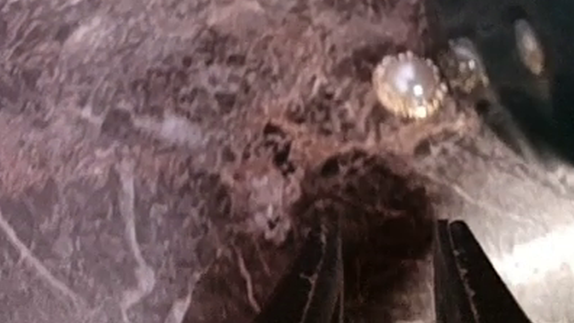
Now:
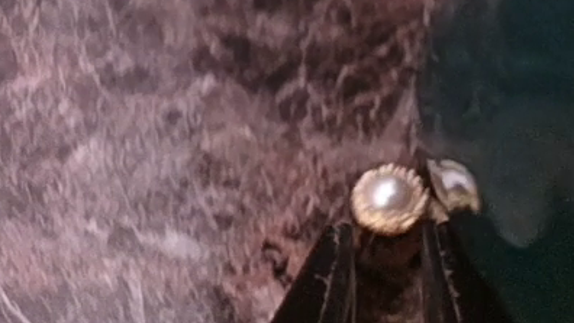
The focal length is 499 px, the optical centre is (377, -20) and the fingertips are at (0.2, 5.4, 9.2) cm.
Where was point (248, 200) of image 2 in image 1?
[253, 78]
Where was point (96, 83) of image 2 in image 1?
out of view
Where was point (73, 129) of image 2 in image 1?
[75, 8]
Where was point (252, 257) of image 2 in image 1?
[254, 142]
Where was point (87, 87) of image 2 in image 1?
out of view
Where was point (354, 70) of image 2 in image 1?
out of view
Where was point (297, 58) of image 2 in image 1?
out of view
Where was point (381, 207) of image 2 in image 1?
[402, 95]
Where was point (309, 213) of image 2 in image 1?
[315, 93]
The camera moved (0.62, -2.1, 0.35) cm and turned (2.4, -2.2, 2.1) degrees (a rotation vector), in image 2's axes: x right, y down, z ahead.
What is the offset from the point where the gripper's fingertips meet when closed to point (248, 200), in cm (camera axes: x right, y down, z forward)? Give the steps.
Same point in image 1: (253, 78)
Lens distortion: too large to triangulate
Depth ≈ 9.6 cm
Right of the camera ≈ -2.7 cm
Down from the camera ≈ 4.6 cm
From the fingertips = (right, down, depth) − fingertips = (-2.7, 4.6, 9.6) − (0.2, 5.4, 9.2) = (-2.9, -0.8, 0.4) cm
Between the fingers? maybe
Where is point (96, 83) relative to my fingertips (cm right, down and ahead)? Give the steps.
Same point in image 1: out of view, so can't triangulate
Depth ≈ 9.7 cm
Right of the camera ≈ -6.2 cm
Down from the camera ≈ 2.3 cm
From the fingertips = (right, down, depth) − fingertips = (-6.2, 2.3, 9.7) − (0.2, 5.4, 9.2) = (-6.4, -3.1, 0.5) cm
Between the fingers? no
